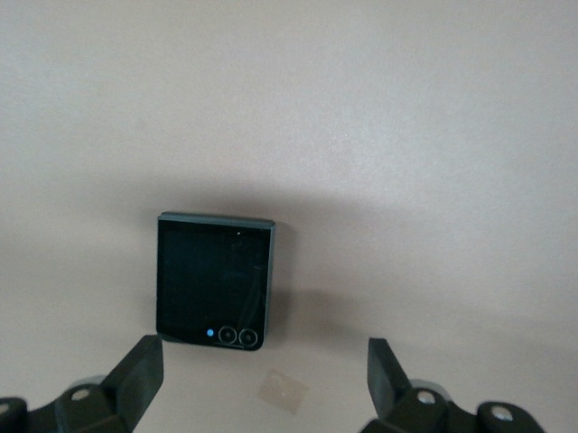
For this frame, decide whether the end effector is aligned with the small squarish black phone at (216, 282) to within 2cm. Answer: no
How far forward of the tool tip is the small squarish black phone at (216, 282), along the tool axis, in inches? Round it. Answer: 2in
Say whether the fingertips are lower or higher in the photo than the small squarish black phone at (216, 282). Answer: lower
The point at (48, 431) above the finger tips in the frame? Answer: no
